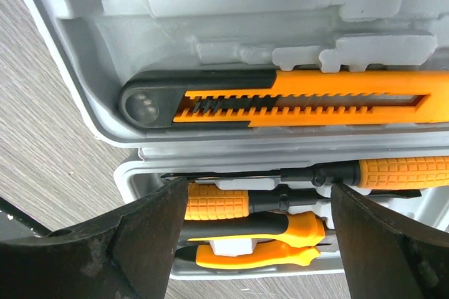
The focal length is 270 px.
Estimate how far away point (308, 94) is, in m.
0.116
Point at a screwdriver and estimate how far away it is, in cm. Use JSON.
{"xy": [419, 172], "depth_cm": 14.1}
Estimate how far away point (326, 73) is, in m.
0.114
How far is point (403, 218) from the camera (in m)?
0.088
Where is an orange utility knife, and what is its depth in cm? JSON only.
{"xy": [263, 98], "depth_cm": 11.9}
